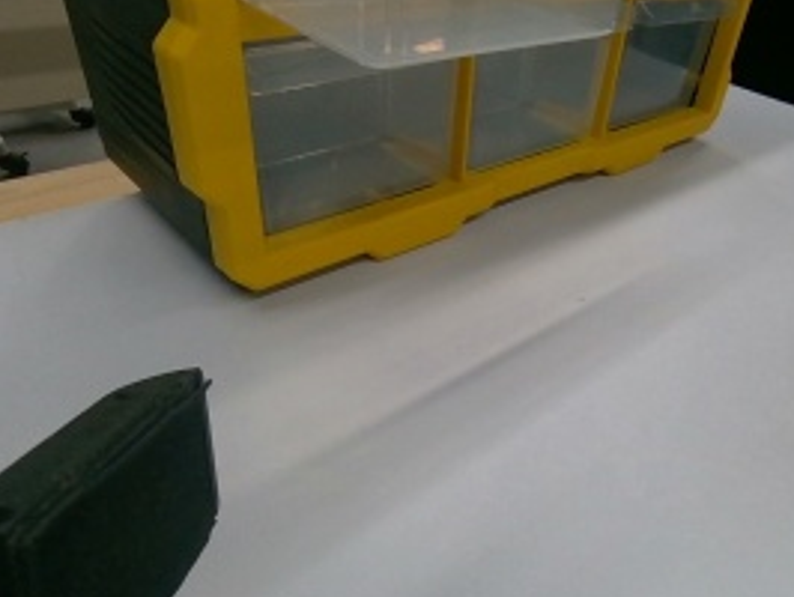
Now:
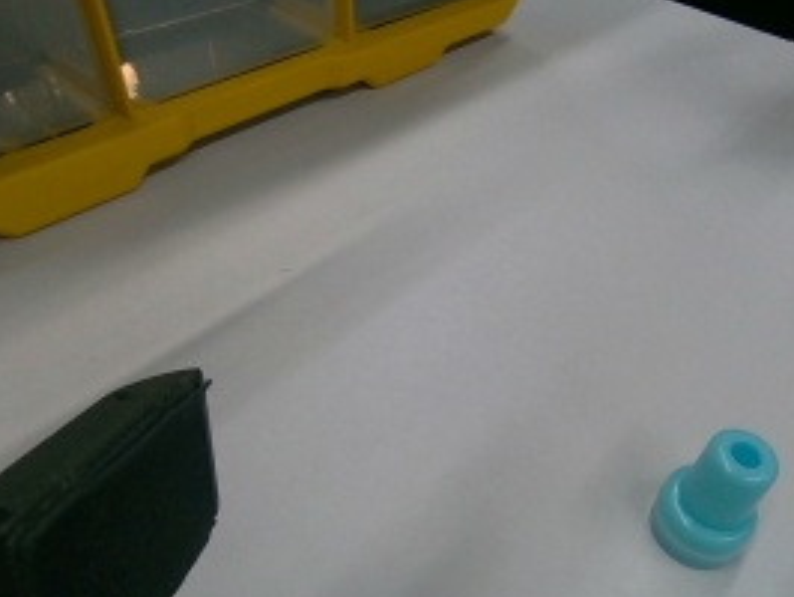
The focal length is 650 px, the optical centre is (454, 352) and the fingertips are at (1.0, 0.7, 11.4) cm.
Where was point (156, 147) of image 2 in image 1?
[474, 204]
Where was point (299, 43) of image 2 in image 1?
[562, 138]
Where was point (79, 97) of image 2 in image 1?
[417, 166]
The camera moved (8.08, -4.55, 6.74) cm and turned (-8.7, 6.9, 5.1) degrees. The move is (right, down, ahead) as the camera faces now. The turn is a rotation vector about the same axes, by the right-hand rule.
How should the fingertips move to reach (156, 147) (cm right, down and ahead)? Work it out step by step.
Same point in image 1: (474, 204)
Lens distortion: small
Without the rotation = (474, 204) rotated by (8.7, -6.9, -5.1) degrees = (376, 97)
Disparity in x = 376 - 156 = 220 px
Pixels from centre = 376 - 454 = -78 px
Depth = (focal length · move right - pixels from centre · move ahead) / disparity = (650 · 8.08 - (-78) · 6.74) / 220 = (5252 - (-525.72)) / 220 = 5777.72 / 220 = 26.3 cm
Right of the camera = (x - centre x) · depth / focal length = (156 - 454) · 26.3 / 650 = -12.1 cm
Down from the camera = (y - centre y) · depth / focal length = (147 - 352) · 26.3 / 650 = -8.3 cm
From the fingertips = (right, down, depth) - fingertips = (-12.1, -8.3, 26.3) - (1.0, 0.7, 11.4) = (-13.1, -9.0, 14.9) cm
Between the fingers? no
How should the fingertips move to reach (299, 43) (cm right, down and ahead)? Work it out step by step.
Same point in image 1: (562, 138)
Lens distortion: small
Without the rotation = (562, 138) rotated by (8.7, -6.9, -5.1) degrees = (462, 19)
Disparity in x = 462 - 299 = 163 px
Pixels from centre = 462 - 454 = 8 px
Depth = (focal length · move right - pixels from centre · move ahead) / disparity = (650 · 8.08 - 8 · 6.74) / 163 = (5252 - 53.92) / 163 = 5198.08 / 163 = 31.9 cm
Right of the camera = (x - centre x) · depth / focal length = (299 - 454) · 31.9 / 650 = -7.6 cm
Down from the camera = (y - centre y) · depth / focal length = (43 - 352) · 31.9 / 650 = -15.2 cm
From the fingertips = (right, down, depth) - fingertips = (-7.6, -15.2, 31.9) - (1.0, 0.7, 11.4) = (-8.6, -15.9, 20.5) cm
Between the fingers? no
